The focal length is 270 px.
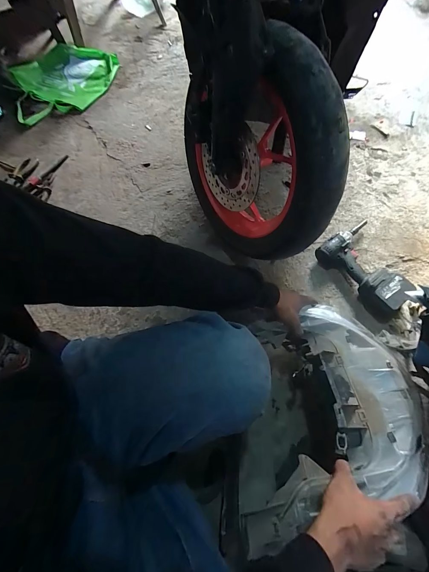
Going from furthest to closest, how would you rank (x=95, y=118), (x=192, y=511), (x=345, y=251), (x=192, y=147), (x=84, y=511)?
(x=95, y=118) → (x=345, y=251) → (x=192, y=147) → (x=192, y=511) → (x=84, y=511)

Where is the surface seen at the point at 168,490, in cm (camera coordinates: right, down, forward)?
(-7.2, 34.2, 49.6)

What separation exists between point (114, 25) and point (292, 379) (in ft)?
5.948

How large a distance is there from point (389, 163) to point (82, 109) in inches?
47.87

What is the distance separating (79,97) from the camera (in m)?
1.104

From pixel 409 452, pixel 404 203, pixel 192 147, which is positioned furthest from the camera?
pixel 404 203

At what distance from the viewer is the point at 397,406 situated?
45.9cm

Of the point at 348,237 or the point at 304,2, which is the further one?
the point at 348,237

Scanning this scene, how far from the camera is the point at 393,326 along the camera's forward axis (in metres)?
0.685

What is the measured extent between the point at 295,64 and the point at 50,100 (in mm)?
1077

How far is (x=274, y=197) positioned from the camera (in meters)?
0.868

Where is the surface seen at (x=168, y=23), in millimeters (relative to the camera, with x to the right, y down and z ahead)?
(-220, -1288, 1241)

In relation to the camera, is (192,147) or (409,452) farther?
(192,147)

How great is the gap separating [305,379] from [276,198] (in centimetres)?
55.8

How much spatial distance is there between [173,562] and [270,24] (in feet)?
2.678

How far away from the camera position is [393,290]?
665mm

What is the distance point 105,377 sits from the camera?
15.89 inches

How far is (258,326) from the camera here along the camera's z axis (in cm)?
53.8

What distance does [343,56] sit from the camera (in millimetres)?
568

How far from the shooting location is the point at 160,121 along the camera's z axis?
3.482 ft

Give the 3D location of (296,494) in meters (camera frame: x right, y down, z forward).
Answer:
(0.116, 0.282, 0.384)

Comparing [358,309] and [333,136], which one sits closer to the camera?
[333,136]

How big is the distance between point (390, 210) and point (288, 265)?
416 mm
